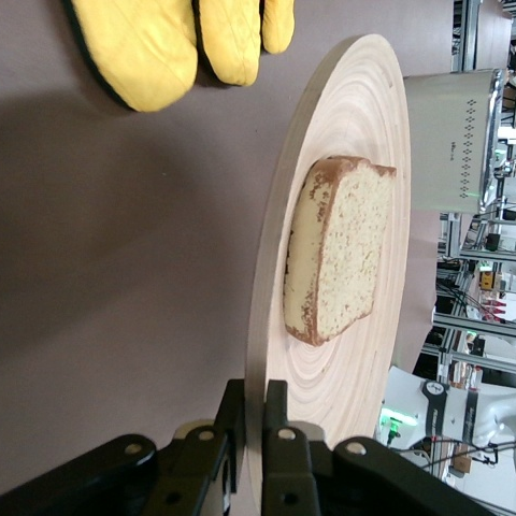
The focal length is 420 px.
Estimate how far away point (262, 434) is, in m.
0.128
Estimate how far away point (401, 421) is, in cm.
96.2
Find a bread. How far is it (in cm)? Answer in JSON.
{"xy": [338, 247], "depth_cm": 19.3}
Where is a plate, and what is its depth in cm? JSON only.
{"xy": [348, 141], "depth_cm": 22.3}
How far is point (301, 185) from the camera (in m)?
0.178
